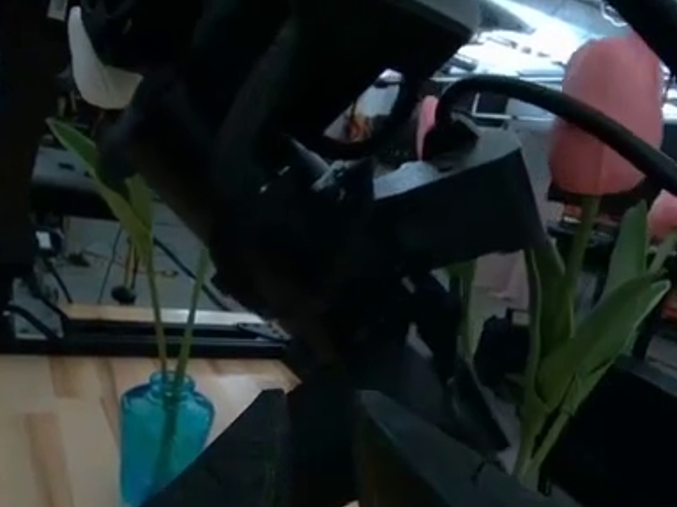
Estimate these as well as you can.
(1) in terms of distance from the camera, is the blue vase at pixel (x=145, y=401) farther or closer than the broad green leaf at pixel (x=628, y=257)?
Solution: farther
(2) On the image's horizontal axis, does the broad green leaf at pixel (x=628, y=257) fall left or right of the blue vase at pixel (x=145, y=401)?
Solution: right
